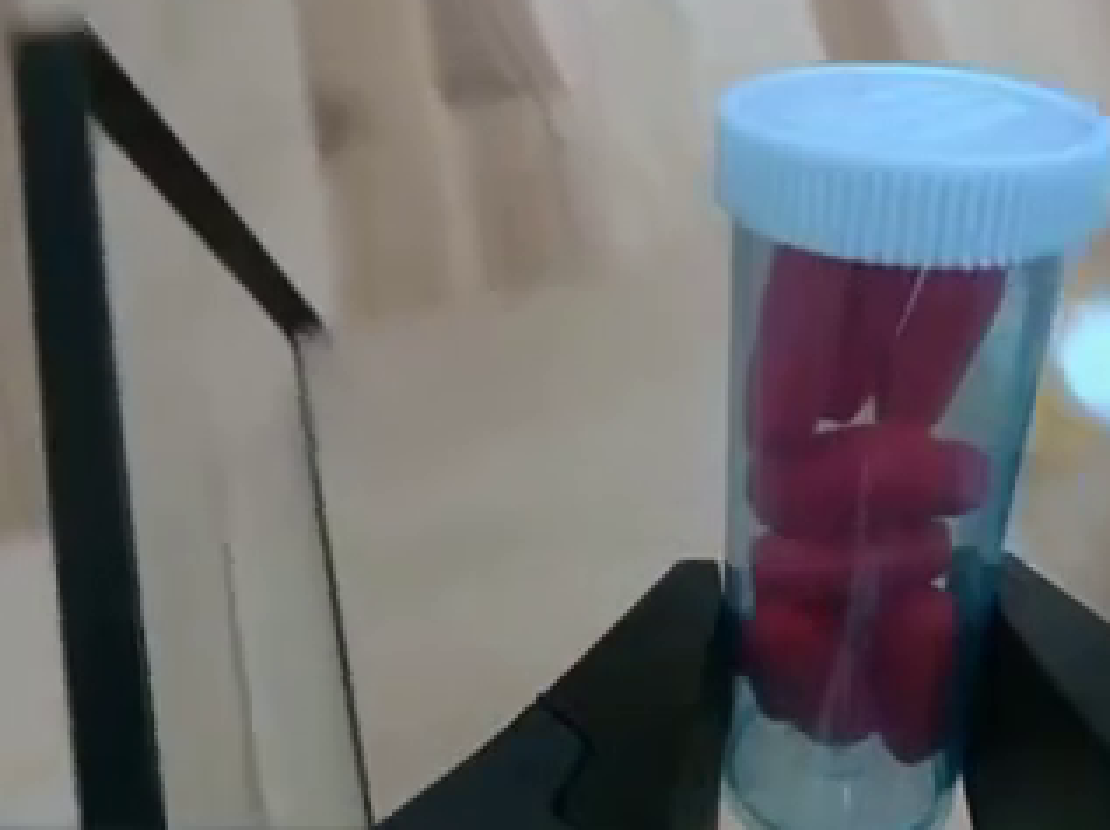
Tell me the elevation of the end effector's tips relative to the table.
roughly 190 mm
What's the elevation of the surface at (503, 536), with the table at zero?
roughly 0 mm
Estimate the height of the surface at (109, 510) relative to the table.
roughly 136 mm
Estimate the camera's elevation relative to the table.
roughly 300 mm
